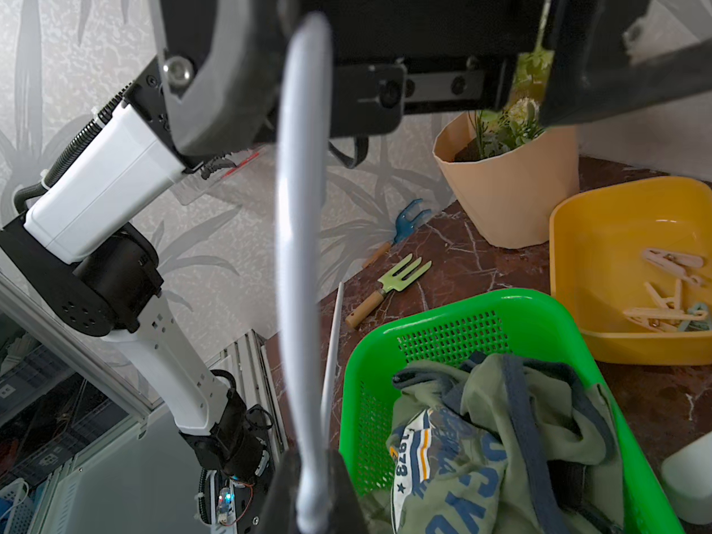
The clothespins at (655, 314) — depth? The depth is 18.4 inches.
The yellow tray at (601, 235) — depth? The depth is 23.7 inches.
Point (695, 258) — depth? The depth is 20.0 inches.
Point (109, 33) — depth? The depth is 21.8 inches.
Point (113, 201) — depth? The depth is 10.2 inches.
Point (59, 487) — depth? The depth is 31.0 inches.
